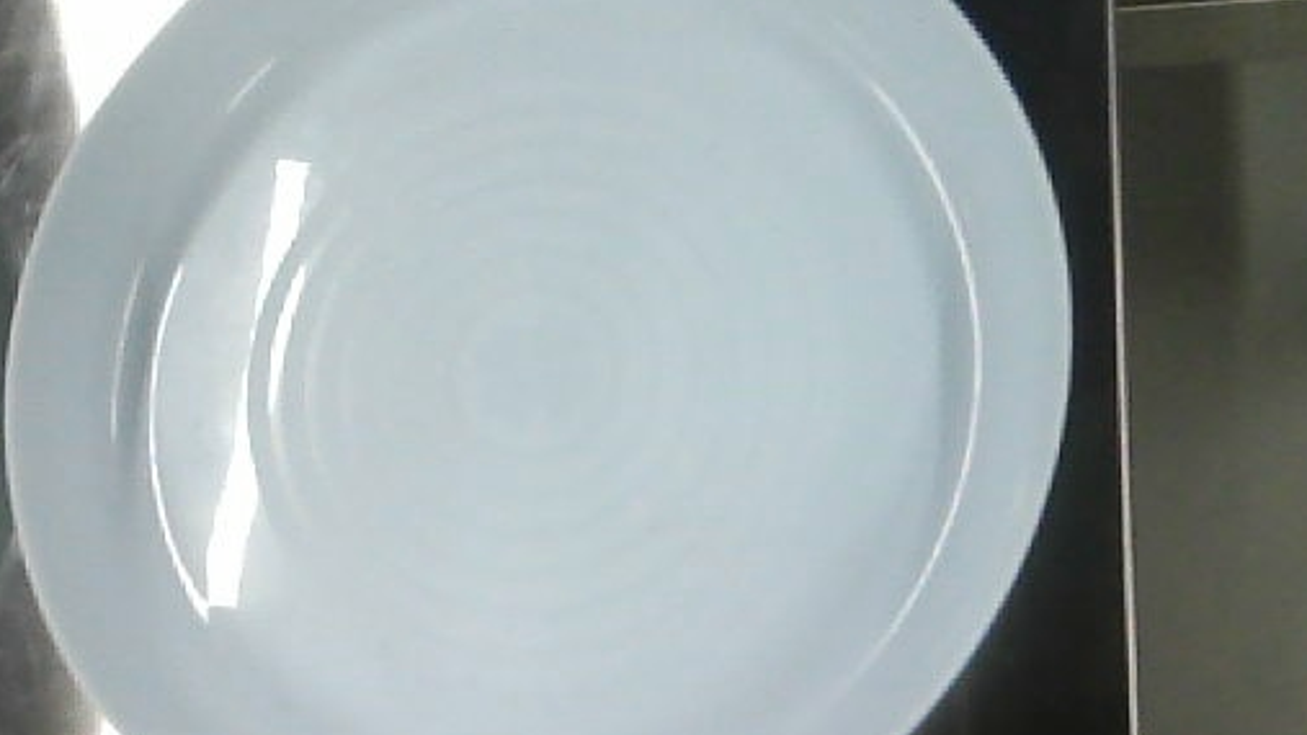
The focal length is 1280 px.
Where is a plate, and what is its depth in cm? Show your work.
Pixel: (537, 370)
Edges: (9, 442), (1058, 442)
Size in the image = 1058 - 9 = 1049 px
Real size: about 18.2 cm
Distance from the camera = focal length * real size / size in the image = 1280 * 18.2 / 1049 = 22.2 cm
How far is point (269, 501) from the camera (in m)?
0.24
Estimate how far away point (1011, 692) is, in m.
0.21
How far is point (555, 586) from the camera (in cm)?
23.1
